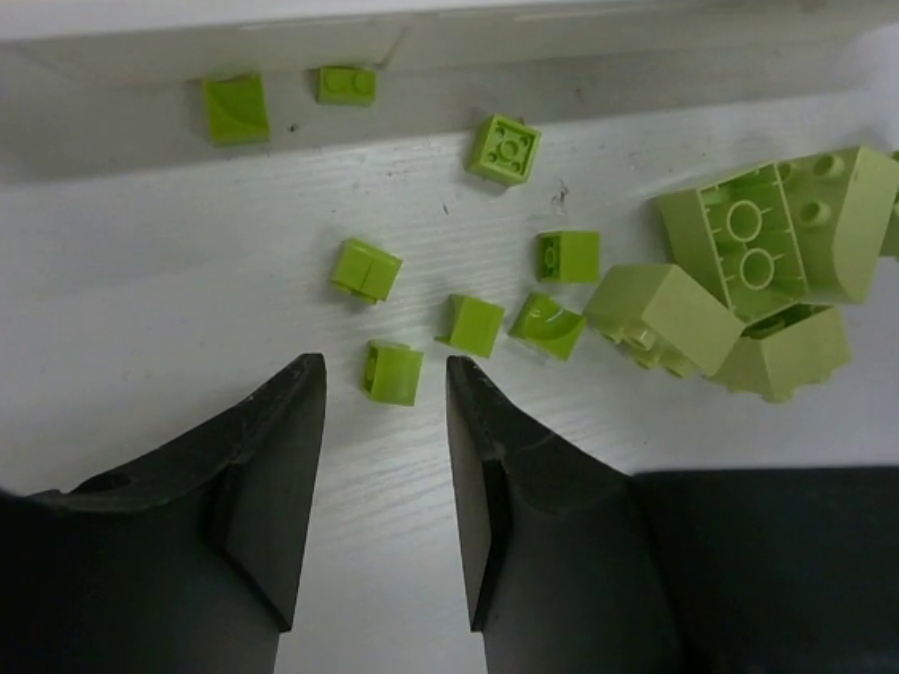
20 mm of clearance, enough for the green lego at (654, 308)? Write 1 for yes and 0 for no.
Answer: 0
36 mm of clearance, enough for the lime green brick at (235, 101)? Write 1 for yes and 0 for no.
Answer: 1
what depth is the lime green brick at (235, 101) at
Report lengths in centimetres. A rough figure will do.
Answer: 17 cm
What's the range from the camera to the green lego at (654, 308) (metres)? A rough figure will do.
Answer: 0.18 m
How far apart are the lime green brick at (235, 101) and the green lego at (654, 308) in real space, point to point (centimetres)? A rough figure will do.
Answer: 13 cm
